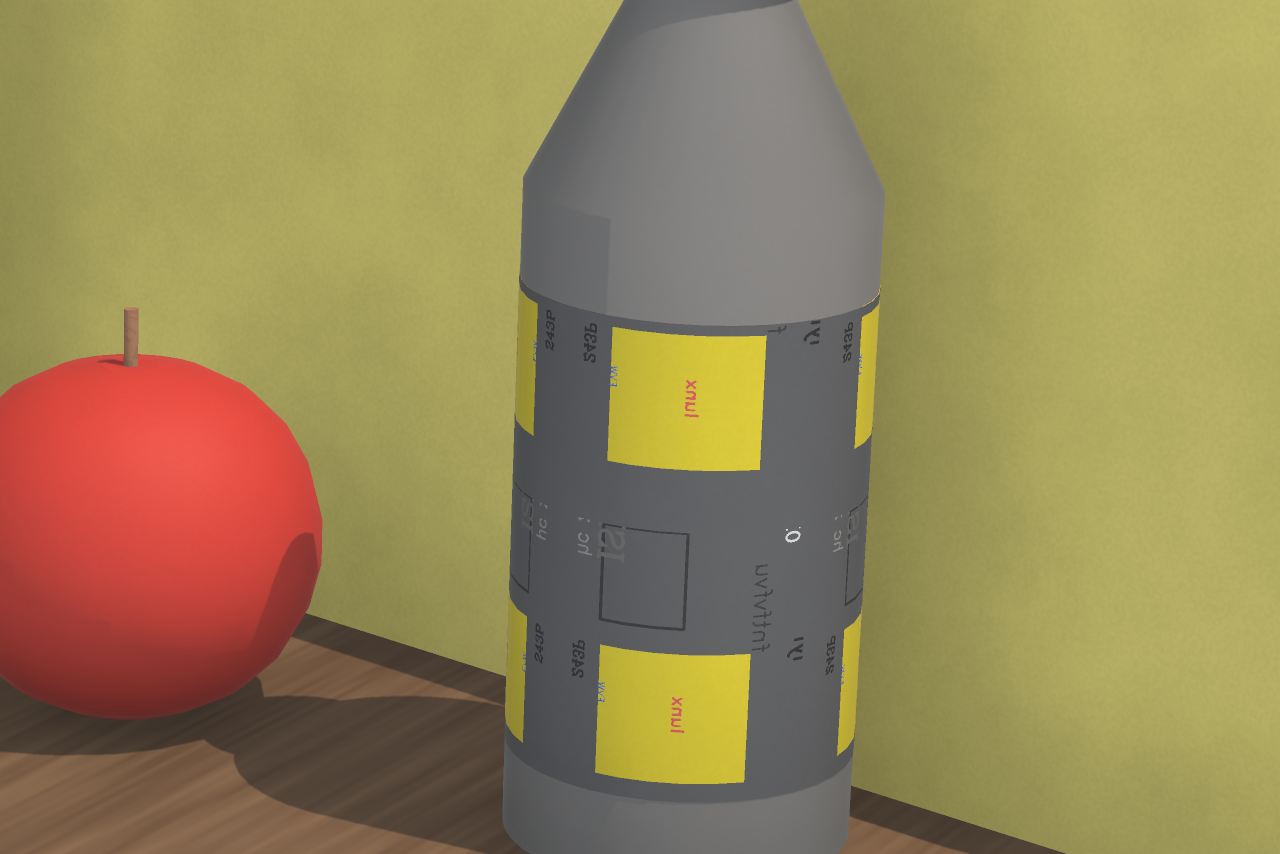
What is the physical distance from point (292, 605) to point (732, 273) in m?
0.123

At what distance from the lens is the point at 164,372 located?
0.731 meters

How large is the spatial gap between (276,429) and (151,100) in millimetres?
95

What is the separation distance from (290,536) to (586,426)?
8.4 centimetres

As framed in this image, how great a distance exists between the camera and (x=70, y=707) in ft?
2.393

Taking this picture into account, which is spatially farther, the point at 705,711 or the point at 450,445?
the point at 450,445

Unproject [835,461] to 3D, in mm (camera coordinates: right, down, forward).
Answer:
(31, 5, 669)

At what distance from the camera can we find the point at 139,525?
27.91 inches

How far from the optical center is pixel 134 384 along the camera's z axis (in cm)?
72.5

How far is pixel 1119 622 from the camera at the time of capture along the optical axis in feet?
2.243

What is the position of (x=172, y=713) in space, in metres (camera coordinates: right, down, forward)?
(-0.082, 0.050, 0.736)

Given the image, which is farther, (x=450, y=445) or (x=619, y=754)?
(x=450, y=445)

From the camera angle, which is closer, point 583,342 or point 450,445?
point 583,342

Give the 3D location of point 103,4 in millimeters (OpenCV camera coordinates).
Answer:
(-102, -81, 803)

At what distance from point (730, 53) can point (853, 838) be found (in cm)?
13.8

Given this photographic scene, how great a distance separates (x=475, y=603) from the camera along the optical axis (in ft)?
2.536

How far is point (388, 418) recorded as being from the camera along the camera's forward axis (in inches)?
30.62

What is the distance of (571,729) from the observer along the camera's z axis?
677 millimetres

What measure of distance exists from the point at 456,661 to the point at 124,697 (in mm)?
78

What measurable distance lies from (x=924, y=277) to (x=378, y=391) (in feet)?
0.420

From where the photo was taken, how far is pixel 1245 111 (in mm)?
650
